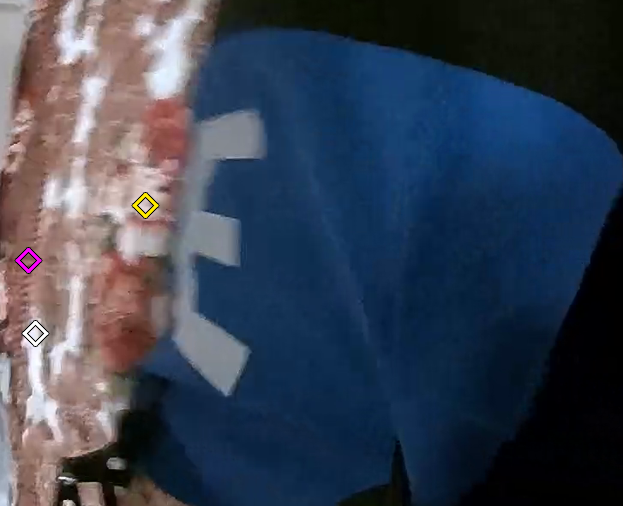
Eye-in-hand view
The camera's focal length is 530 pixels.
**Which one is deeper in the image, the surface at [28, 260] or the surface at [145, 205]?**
surface at [28, 260]

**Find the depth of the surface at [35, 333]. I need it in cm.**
77.9

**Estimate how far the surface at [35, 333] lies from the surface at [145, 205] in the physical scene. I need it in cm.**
41.9

